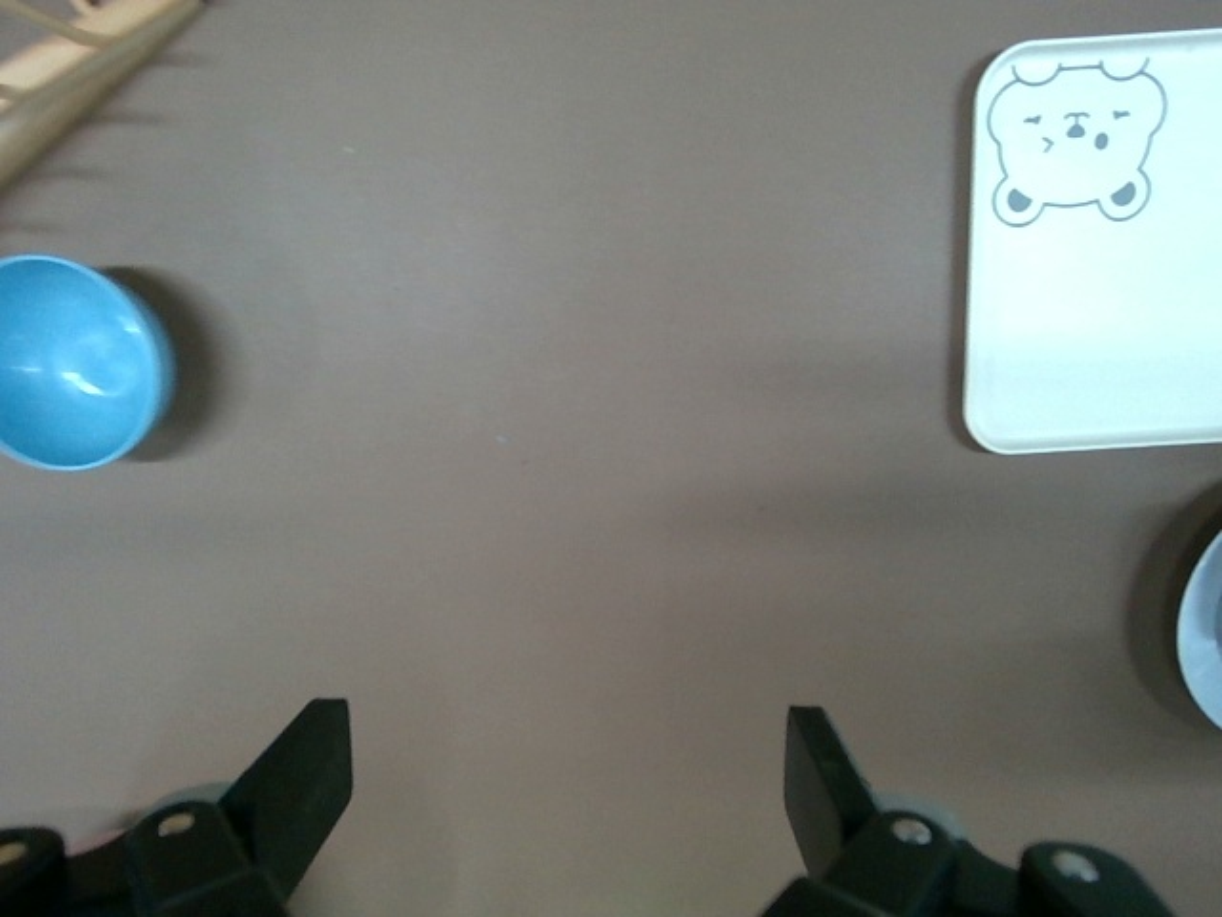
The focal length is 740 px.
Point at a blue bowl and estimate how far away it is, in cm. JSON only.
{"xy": [67, 362], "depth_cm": 50.1}
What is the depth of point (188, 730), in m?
0.574
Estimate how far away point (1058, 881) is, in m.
0.093
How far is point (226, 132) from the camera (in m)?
0.487
